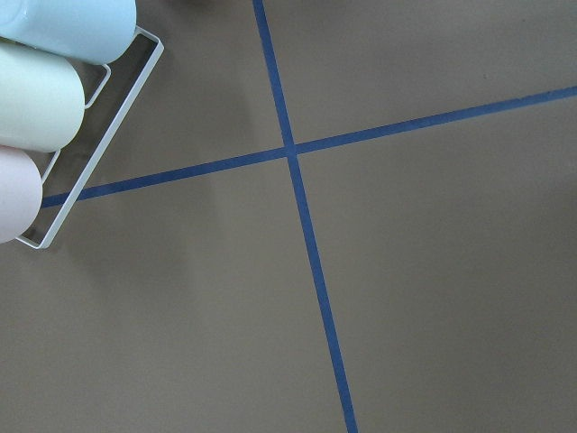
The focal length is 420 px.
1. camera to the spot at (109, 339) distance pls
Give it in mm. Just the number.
394
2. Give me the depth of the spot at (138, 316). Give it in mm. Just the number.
396
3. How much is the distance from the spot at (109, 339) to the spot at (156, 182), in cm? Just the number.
15.4
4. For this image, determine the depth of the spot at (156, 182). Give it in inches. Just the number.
15.8
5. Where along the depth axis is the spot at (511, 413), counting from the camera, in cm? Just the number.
40.0
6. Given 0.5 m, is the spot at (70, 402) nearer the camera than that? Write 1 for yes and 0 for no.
1
